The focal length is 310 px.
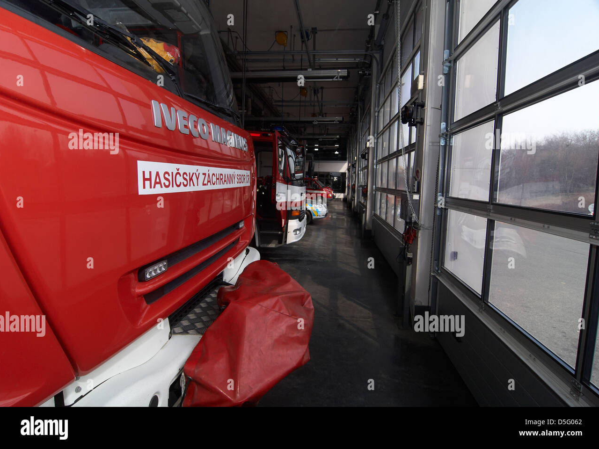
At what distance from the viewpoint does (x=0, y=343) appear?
0.72 m

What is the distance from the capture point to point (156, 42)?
171cm

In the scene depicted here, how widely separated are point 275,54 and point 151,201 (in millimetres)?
8439

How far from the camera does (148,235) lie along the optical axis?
1163mm

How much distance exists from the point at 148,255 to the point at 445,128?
3.02m

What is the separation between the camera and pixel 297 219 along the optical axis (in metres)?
6.20

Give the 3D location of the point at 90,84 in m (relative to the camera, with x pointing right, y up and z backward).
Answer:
(-0.63, 0.42, -0.92)

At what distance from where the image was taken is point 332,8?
22.1ft

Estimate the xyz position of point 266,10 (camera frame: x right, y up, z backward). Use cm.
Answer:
(-74, 476, -680)

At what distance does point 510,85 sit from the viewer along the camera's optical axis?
207cm

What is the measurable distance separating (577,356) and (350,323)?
2.21 meters

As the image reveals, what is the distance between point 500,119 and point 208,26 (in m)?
2.19

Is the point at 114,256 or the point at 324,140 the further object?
the point at 324,140

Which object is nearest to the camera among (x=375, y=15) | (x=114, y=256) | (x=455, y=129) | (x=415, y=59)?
(x=114, y=256)

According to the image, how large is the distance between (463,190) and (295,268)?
337 cm

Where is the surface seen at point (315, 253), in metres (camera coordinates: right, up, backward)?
(0.35, -0.64, -6.72)

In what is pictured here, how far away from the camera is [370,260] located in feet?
20.1

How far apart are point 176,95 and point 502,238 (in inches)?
88.5

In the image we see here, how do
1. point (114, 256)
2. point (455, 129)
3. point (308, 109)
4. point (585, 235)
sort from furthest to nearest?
point (308, 109) > point (455, 129) > point (585, 235) > point (114, 256)

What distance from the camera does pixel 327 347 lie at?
2.97m

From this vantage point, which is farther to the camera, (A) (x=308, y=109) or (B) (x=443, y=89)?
(A) (x=308, y=109)

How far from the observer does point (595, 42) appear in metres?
1.41

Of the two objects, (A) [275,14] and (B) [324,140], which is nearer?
(A) [275,14]
